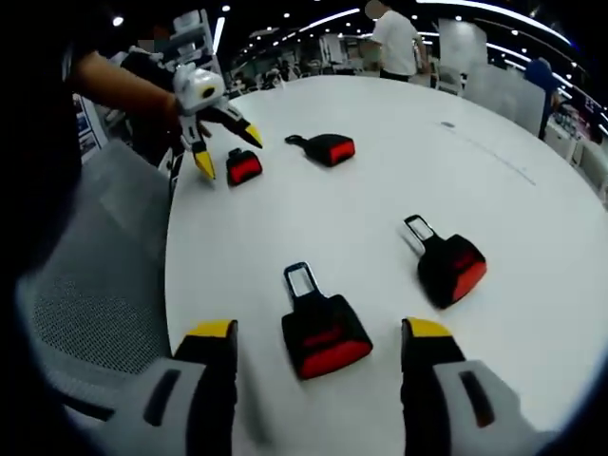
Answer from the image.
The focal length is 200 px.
**Question:** Which is closer to the camera if you compare the point at (285, 204) and the point at (319, 163)?
**Answer:** point at (285, 204)

**Question:** Which is closer to the camera if you compare the point at (255, 346) and the point at (261, 402)?
**Answer:** point at (261, 402)

**Question:** Which is closer to the camera if you compare the point at (257, 72) and the point at (280, 299)?
**Answer:** point at (280, 299)

